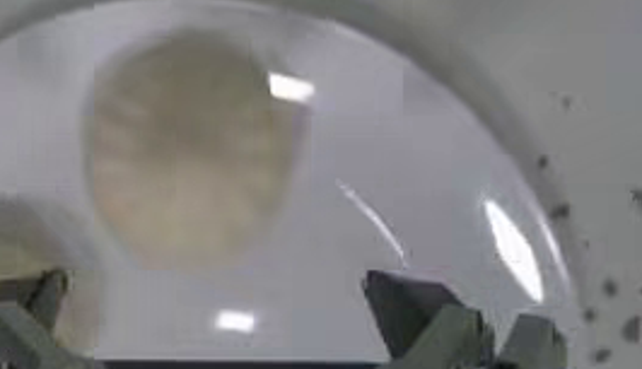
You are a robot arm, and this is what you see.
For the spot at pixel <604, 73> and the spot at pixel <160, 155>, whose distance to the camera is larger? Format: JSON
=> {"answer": "spot at pixel <604, 73>"}
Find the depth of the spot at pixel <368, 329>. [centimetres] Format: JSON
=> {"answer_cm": 34.4}
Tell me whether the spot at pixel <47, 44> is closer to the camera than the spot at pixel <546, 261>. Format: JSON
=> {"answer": true}
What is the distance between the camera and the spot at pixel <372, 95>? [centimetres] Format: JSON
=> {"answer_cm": 32.1}
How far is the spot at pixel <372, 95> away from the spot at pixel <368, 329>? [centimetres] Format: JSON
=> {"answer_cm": 9.8}
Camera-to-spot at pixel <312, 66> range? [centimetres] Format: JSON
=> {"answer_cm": 31.3}
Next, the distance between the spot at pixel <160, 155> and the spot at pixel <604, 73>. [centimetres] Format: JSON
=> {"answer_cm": 19.9}
